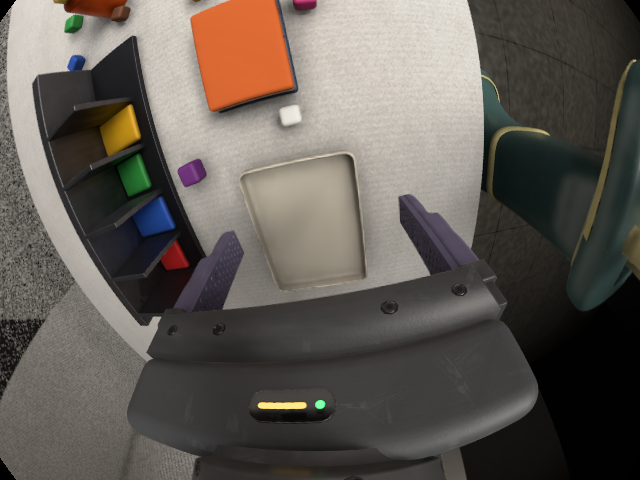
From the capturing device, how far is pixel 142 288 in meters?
0.33

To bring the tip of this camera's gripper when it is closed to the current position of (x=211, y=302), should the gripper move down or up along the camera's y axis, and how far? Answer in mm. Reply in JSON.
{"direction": "down", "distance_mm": 41}

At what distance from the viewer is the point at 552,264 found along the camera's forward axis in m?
1.44

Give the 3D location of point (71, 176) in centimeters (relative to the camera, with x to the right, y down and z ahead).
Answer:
(-35.7, -9.1, 18.8)

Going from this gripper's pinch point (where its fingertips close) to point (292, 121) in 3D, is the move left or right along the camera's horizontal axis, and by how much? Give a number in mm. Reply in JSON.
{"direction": "left", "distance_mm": 31}

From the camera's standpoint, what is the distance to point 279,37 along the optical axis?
0.604ft

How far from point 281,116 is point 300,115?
0.02 m

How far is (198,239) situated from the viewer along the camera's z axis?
375mm

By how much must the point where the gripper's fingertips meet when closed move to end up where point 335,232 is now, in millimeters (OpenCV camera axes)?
(27, -2, 215)

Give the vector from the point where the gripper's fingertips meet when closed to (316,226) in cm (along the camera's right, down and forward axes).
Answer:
(-0.3, -1.1, 20.9)

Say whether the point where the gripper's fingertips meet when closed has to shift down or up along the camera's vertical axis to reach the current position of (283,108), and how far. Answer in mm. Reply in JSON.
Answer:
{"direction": "up", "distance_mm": 149}

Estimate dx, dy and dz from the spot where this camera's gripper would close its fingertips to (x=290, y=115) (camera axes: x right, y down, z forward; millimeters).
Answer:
(-33, -141, 100)

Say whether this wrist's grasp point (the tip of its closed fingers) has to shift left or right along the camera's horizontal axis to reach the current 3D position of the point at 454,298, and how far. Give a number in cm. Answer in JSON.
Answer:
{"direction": "right", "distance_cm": 3.8}

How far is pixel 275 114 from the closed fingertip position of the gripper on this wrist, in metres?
0.20

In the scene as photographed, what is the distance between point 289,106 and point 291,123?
0.02 m

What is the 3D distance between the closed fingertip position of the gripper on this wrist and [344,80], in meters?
0.22

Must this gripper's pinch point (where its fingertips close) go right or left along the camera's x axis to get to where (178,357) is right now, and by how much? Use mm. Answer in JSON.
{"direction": "left", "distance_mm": 41}

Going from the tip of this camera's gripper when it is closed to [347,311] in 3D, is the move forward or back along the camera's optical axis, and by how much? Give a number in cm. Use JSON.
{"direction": "back", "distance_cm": 9.2}

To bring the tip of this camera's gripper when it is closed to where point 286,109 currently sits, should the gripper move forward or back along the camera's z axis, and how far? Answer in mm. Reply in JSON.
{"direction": "forward", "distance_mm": 96}
